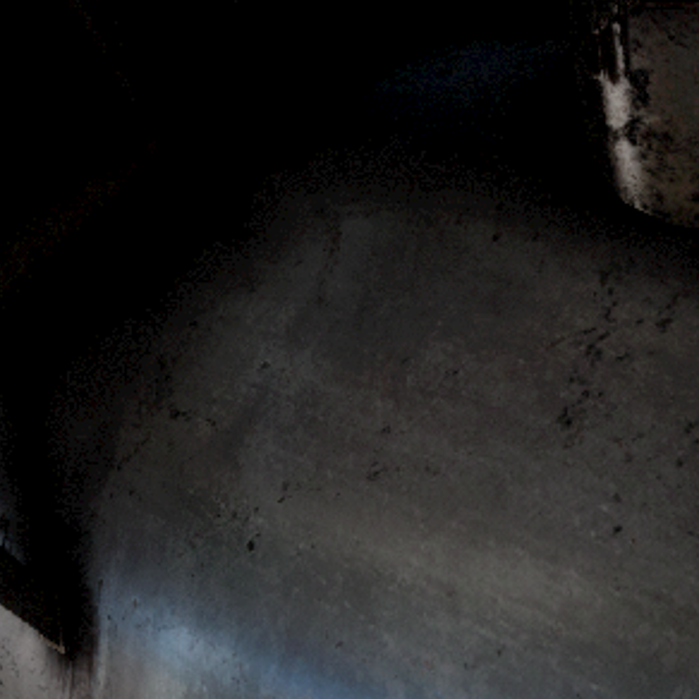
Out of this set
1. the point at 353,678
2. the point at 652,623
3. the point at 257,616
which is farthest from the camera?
the point at 257,616

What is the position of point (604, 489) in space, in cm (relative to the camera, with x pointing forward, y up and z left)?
(128, -24, -44)

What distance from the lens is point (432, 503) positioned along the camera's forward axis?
4.78ft

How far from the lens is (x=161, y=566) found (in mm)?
1848

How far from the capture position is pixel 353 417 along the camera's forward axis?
1604 millimetres

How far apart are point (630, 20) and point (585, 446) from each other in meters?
0.73

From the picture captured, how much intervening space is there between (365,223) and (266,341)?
1.13 feet

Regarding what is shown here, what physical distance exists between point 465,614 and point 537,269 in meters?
0.66

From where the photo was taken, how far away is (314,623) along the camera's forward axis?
1.58m

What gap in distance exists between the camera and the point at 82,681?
6.73 ft

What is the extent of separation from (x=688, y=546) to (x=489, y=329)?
0.54 metres

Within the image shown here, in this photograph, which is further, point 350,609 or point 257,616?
point 257,616

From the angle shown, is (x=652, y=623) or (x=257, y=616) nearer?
(x=652, y=623)

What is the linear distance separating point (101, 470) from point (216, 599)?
0.46 metres

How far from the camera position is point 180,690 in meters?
1.82

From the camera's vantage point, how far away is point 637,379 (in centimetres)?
130

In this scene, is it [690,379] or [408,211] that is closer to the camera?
[690,379]

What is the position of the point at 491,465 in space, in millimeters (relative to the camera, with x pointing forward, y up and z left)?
(1407, -209, -268)

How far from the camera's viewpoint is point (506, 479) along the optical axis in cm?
139

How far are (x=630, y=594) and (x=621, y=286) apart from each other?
545 mm

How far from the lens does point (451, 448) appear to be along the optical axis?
1462 millimetres

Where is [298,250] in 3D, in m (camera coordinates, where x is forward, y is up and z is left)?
(1.85, 0.24, 0.11)

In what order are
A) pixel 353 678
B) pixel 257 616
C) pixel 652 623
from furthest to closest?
pixel 257 616 > pixel 353 678 > pixel 652 623
